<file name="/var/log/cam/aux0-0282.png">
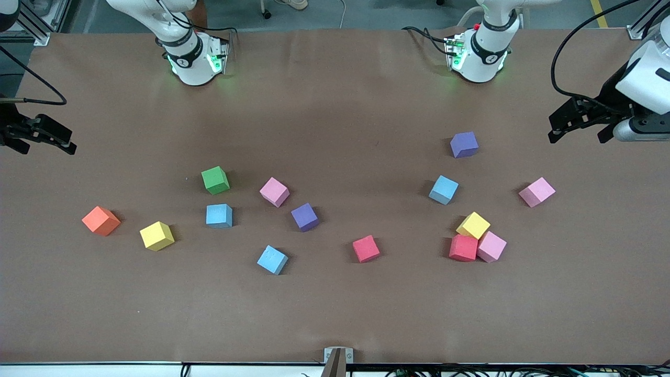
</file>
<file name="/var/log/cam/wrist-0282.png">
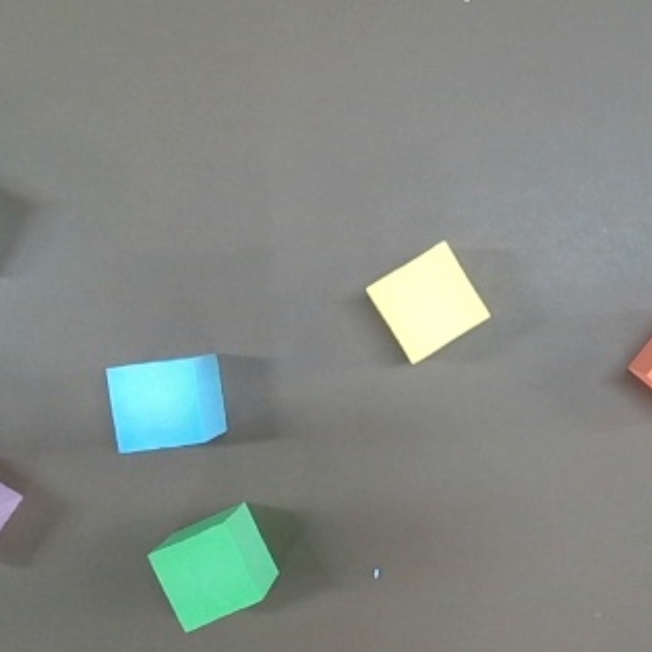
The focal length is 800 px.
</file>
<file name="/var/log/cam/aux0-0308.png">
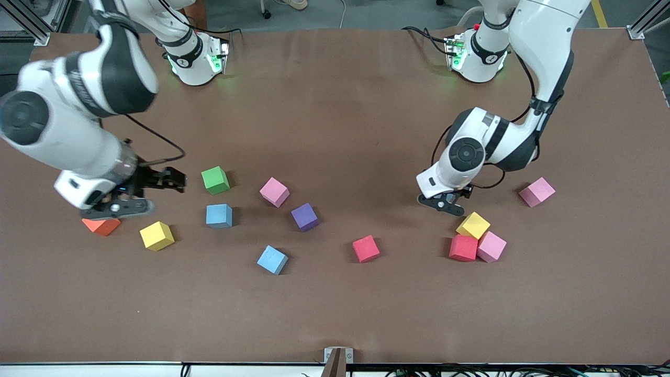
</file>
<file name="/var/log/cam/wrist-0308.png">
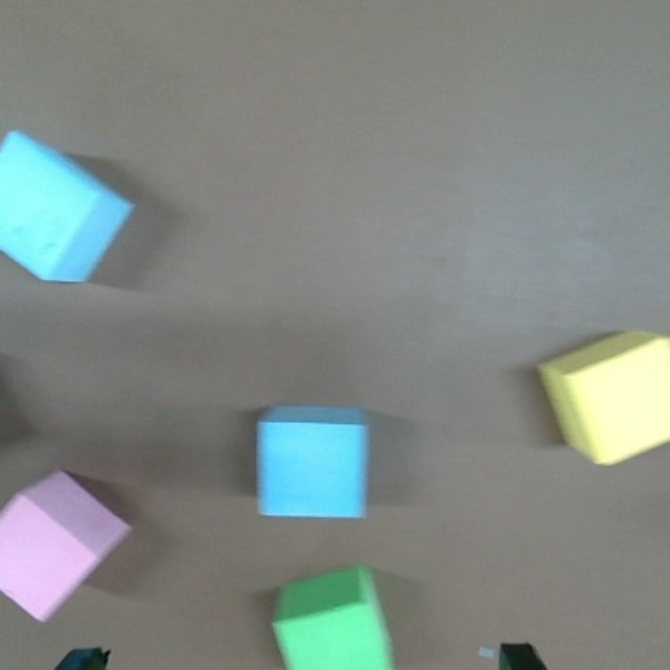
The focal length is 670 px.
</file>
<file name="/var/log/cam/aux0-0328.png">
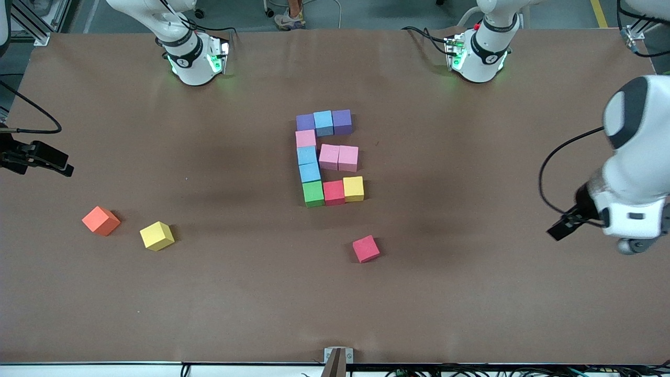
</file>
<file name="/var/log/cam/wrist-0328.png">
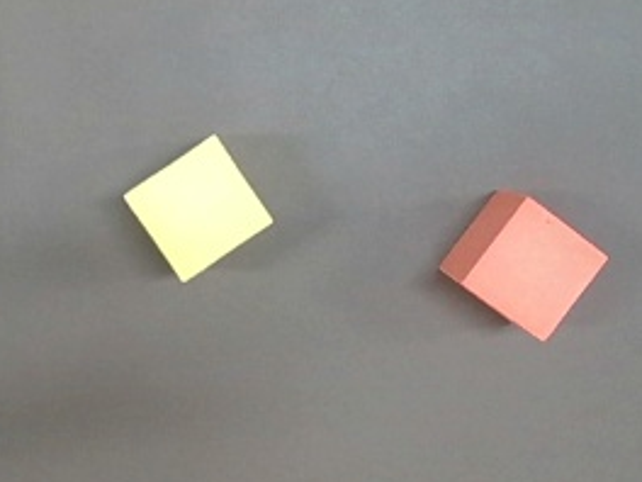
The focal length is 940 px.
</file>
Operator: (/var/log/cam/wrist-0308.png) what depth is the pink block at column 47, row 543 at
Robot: Roughly 16.3 inches from the viewpoint.
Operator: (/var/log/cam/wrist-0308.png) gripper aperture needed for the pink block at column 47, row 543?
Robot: My estimate is 3.2 inches.
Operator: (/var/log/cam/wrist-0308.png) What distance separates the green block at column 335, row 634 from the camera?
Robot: I'd say 16.7 inches.
